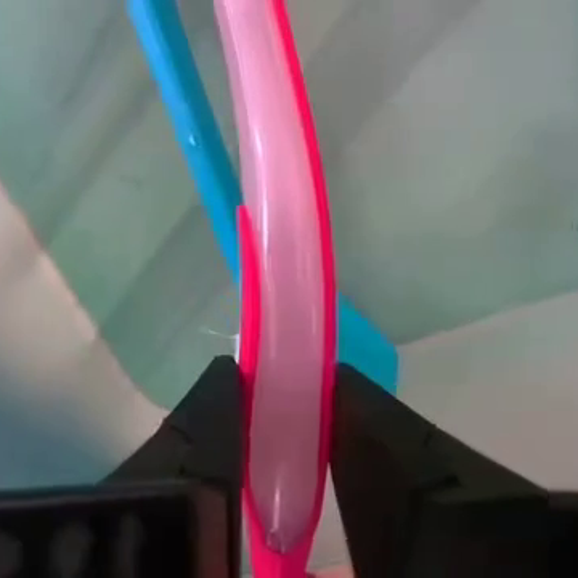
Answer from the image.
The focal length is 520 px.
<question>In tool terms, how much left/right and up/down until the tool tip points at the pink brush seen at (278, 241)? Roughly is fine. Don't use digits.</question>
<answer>Left: zero centimetres; up: three centimetres.</answer>
